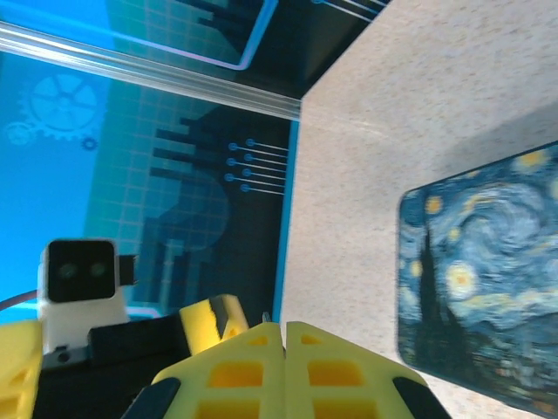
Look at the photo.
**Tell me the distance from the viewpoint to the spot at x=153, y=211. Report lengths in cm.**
72.4 cm.

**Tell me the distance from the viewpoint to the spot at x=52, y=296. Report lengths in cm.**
20.7 cm.

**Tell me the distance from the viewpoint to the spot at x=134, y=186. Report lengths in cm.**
71.8 cm.

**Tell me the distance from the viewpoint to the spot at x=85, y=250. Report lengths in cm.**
22.2 cm.

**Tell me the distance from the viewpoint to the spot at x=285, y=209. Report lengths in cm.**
80.4 cm.

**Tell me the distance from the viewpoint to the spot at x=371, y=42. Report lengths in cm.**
50.7 cm.

